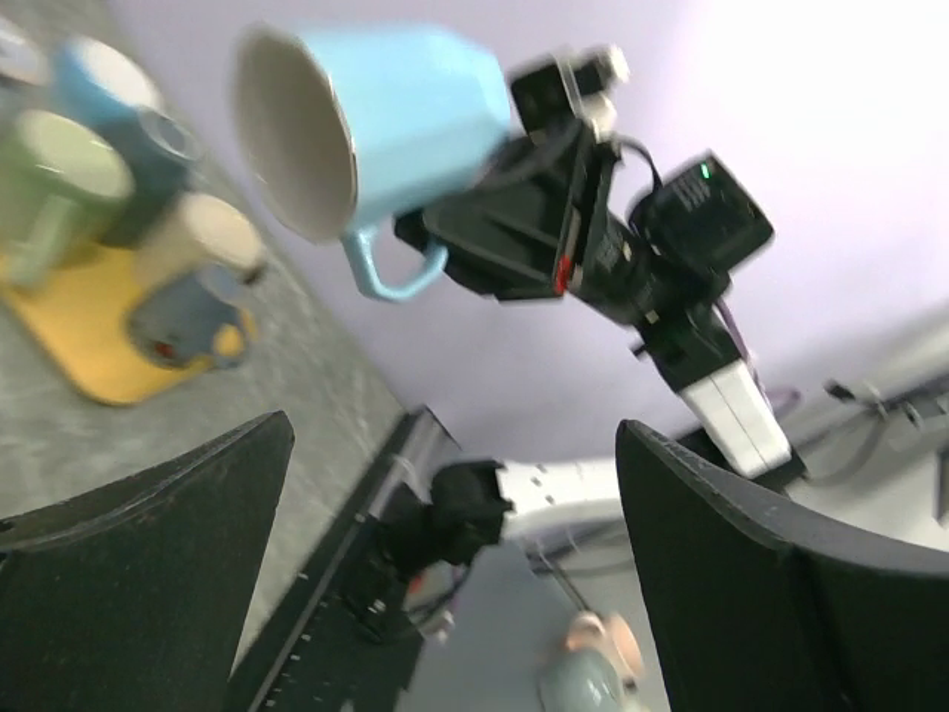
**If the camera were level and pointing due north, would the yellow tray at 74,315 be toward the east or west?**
West

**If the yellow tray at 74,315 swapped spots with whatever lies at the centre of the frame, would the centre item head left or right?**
Left

